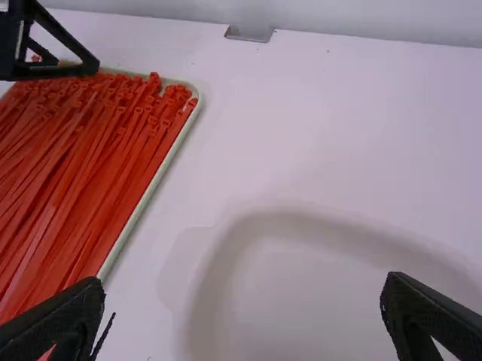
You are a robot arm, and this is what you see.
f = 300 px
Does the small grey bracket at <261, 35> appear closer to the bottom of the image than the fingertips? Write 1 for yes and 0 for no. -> 0
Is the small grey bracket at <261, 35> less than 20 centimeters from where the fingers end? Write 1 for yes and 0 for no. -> 0
